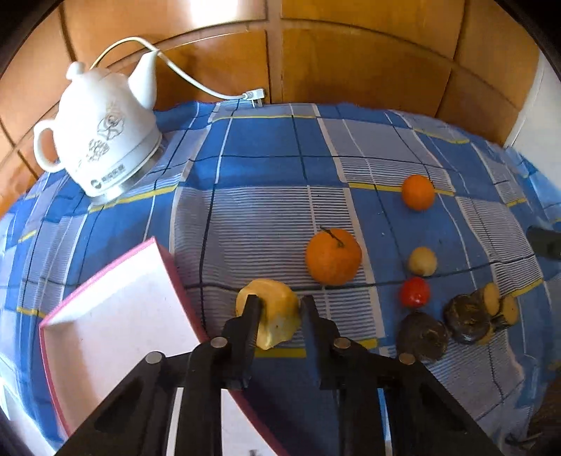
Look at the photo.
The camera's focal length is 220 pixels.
With axes x right, y up, z forward, give the vector in cm that goes from the camera to the white teapot.
(-18.1, 16.0, 15.4)
